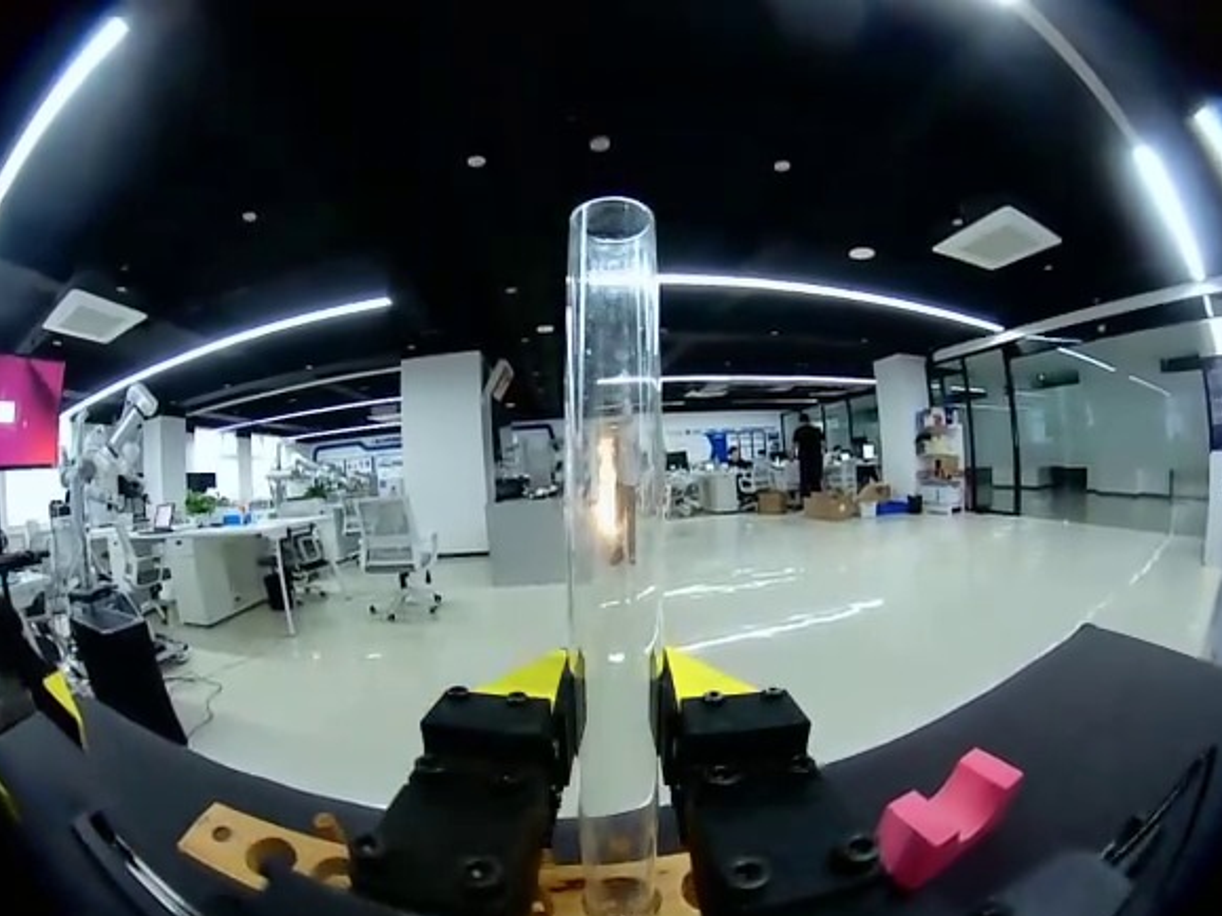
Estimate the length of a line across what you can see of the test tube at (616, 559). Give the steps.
Real size: about 2.0 cm
Endpoints: (568, 559), (661, 559)
Size in pixels = 661 - 568 = 93 px
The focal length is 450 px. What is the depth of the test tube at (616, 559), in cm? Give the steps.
Depth = focal length * real size / size in pixels = 450 * 2.0 / 93 = 9.7 cm
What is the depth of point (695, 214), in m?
2.858
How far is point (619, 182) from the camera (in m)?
2.494
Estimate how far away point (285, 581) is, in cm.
273.4
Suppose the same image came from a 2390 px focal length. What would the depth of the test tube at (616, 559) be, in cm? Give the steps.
Depth = focal length * real size / size in pixels = 2390 * 2.0 / 93 = 51.4 cm
